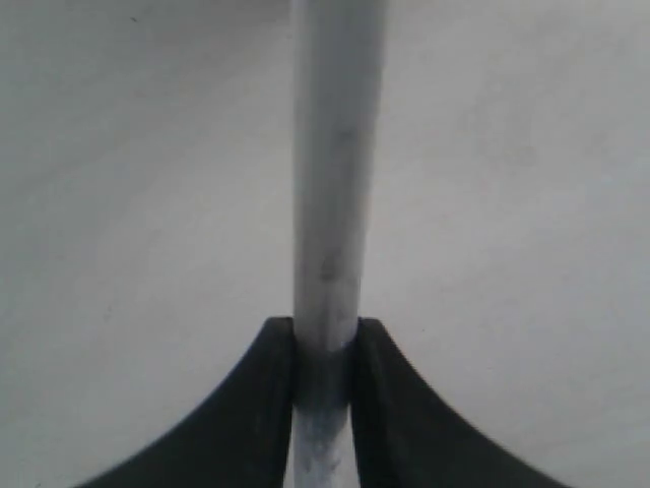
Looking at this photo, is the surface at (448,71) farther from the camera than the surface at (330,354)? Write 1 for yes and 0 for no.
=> 1
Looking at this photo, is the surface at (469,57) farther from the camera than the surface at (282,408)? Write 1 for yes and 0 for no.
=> 1
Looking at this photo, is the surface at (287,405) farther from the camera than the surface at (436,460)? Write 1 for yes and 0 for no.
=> 1
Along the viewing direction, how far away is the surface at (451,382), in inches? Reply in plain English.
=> It's about 9.5 inches away.
